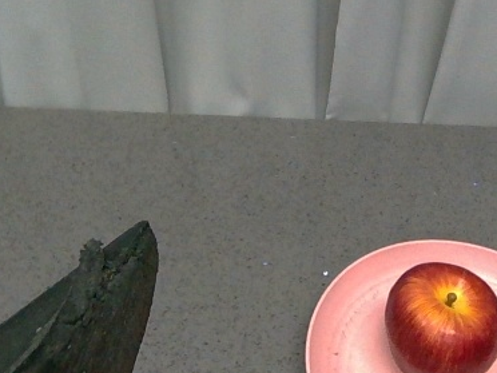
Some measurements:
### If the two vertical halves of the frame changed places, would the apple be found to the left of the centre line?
yes

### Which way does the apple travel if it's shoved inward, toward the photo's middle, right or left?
left

